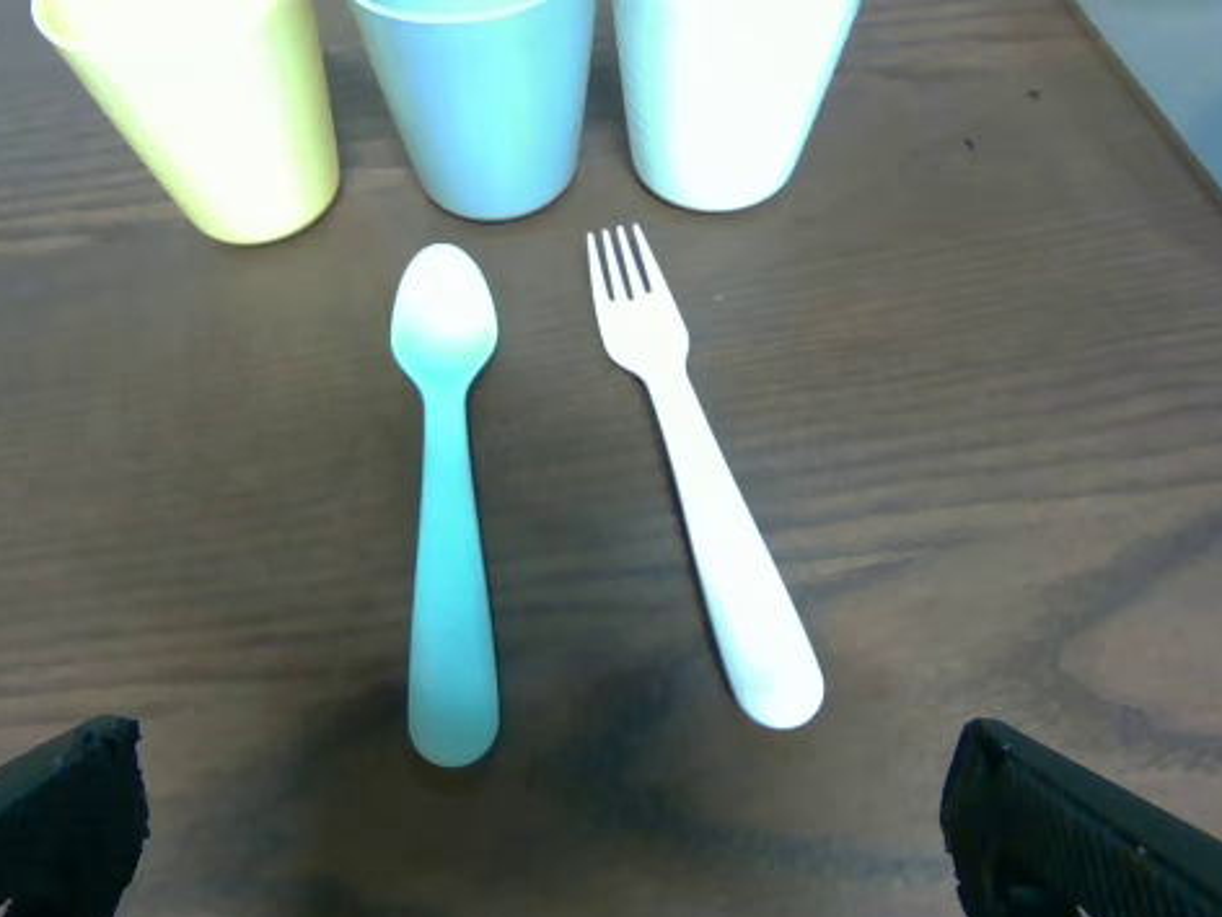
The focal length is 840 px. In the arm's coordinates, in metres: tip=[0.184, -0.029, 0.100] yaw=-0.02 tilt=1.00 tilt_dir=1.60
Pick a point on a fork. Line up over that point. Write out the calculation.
Fork: at (770, 661)
Where the gripper would land: (558, 868)
Error right in the image ≈ 0.051 m
Error up in the image ≈ 0.046 m
Image right, in the arm's axes = (cos(yaw), sin(yaw)) = (cos(-0.02), sin(-0.02)) = (1.000, -0.020)
Image up, in the arm's axes = (-sin(yaw), cos(yaw)) = (0.020, 1.000)
Move = error right × image right + error up × image up = 0.051 × (1.000, -0.020) + 0.046 × (0.020, 1.000) = (0.052, 0.045) m
New position = tip + move = (0.184, -0.029) + (0.052, 0.045) = (0.236, 0.016) m
Distance to move = √(0.052² + 0.045²) = 0.069 m
Lined up to begin with (within 0.02 m)? 0.069 ≥ 0.02, so no
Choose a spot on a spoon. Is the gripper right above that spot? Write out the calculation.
Spoon: at (441, 301)
Where the gripper would land: (558, 868)
Error right in the image ≈ -0.036 m
Error up in the image ≈ 0.161 m
Image right, in the arm's axes = (cos(yaw), sin(yaw)) = (cos(-0.02), sin(-0.02)) = (1.000, -0.020)
Image up, in the arm's axes = (-sin(yaw), cos(yaw)) = (0.020, 1.000)
Move = error right × image right + error up × image up = -0.036 × (1.000, -0.020) + 0.161 × (0.020, 1.000) = (-0.033, 0.162) m
New position = tip + move = (0.184, -0.029) + (-0.033, 0.162) = (0.151, 0.133) m
Distance to move = √((-0.033)² + 0.162²) = 0.165 m
Lined up (within 0.02 m)? 0.165 ≥ 0.02, so no
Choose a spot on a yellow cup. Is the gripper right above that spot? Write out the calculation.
Yellow cup: at (200, 68)
Where the gripper would land: (558, 868)
Error right in the image ≈ -0.094 m
Error up in the image ≈ 0.189 m
Image right, in the arm's axes = (cos(yaw), sin(yaw)) = (cos(-0.02), sin(-0.02)) = (1.000, -0.020)
Image up, in the arm's axes = (-sin(yaw), cos(yaw)) = (0.020, 1.000)
Move = error right × image right + error up × image up = -0.094 × (1.000, -0.020) + 0.189 × (0.020, 1.000) = (-0.090, 0.191) m
New position = tip + move = (0.184, -0.029) + (-0.090, 0.191) = (0.094, 0.162) m
Distance to move = √((-0.090)² + 0.191²) = 0.211 m
Lined up (within 0.02 m)? 0.211 ≥ 0.02, so no
